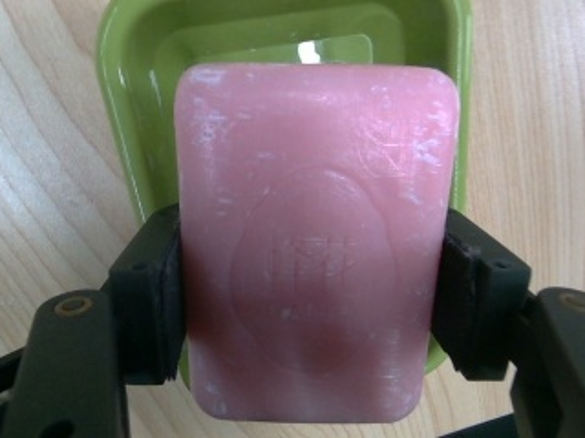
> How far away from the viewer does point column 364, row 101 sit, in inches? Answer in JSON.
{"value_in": 2.7}
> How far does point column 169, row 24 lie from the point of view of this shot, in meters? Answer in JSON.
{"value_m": 0.102}
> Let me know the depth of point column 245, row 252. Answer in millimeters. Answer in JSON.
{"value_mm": 75}
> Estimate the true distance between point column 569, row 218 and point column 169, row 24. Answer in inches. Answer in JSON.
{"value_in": 6.6}
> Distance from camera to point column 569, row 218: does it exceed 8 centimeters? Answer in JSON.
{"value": true}
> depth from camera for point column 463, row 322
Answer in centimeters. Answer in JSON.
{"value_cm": 7.6}
